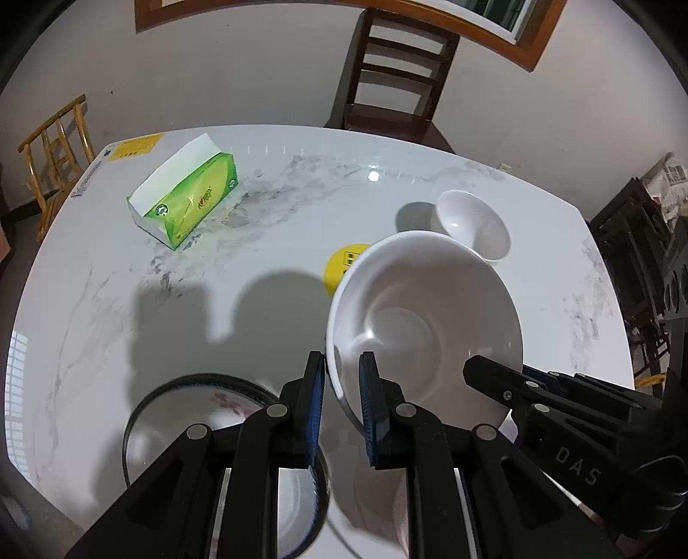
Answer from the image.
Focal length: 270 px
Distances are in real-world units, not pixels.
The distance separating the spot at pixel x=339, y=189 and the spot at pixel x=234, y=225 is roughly 0.155 metres.
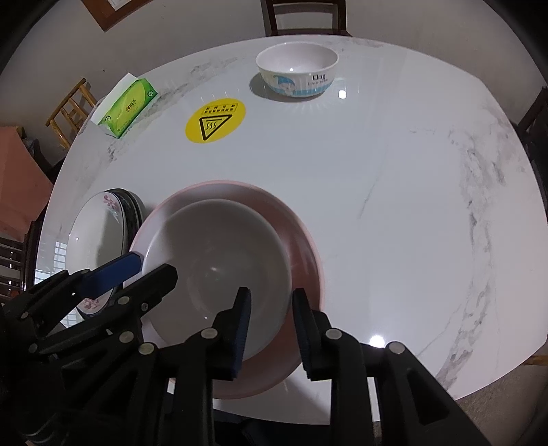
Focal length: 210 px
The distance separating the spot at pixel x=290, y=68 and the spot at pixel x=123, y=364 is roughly 0.389 metres.
